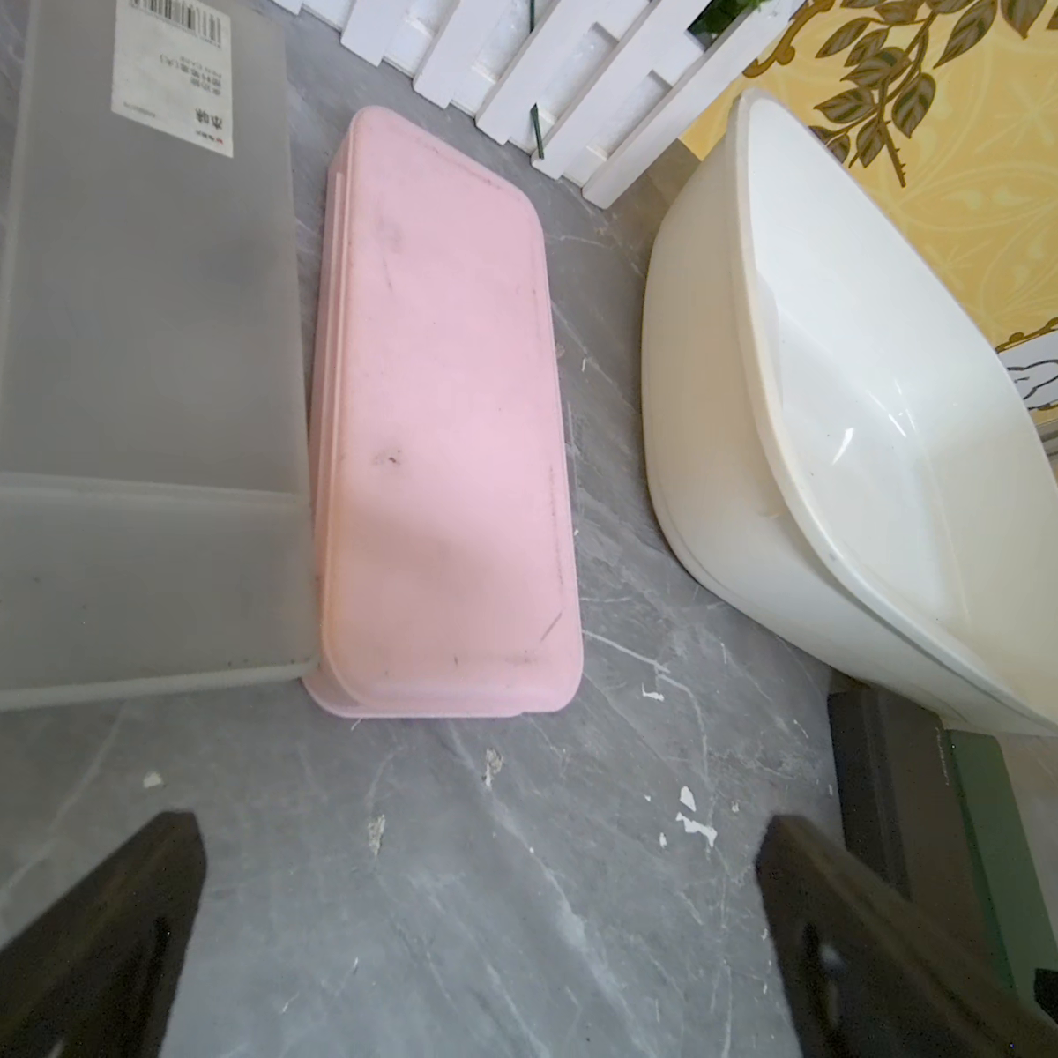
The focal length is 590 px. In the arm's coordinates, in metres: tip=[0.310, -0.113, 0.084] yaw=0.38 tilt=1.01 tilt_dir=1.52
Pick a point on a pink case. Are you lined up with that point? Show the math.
Pink case: pixel (445, 413)
Going straight down, the gripper lands at: (302, 824)
Gap right in the picture ≈ 0.024 m
Gap up in the picture ≈ 0.112 m
Picture right, in the arm's axes = (cos(yaw), sin(yaw)) = (cos(0.38), sin(0.38)) = (0.929, 0.371)
Picture up, in the arm's axes = (-sin(yaw), cos(yaw)) = (-0.371, 0.929)
Move = gap right × picture right + gap up × picture up = 0.024 × (0.929, 0.371) + 0.112 × (-0.371, 0.929) = (-0.019, 0.113) m
New position = tip + move = (0.310, -0.113) + (-0.019, 0.113) = (0.291, 0.000) m
Length of the move = √((-0.019)² + 0.113²) = 0.115 m
Lined up (within 0.02 m)? 0.115 ≥ 0.02, so no
